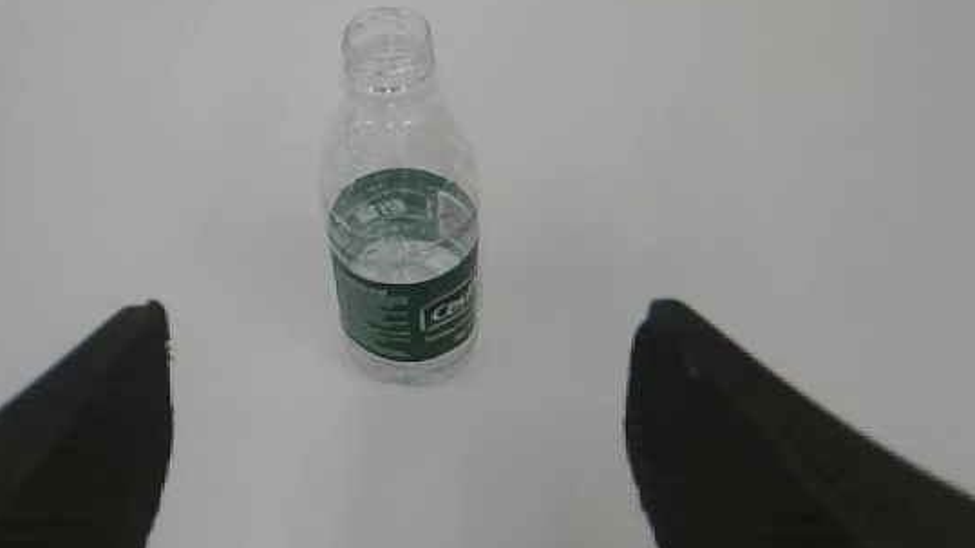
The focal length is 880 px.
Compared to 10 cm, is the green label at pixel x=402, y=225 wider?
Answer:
no
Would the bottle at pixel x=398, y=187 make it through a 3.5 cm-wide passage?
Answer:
no
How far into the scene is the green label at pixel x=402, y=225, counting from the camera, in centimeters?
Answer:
31.2
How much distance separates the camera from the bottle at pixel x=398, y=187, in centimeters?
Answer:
30.5
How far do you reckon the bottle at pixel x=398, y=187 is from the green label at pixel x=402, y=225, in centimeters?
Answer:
1.5
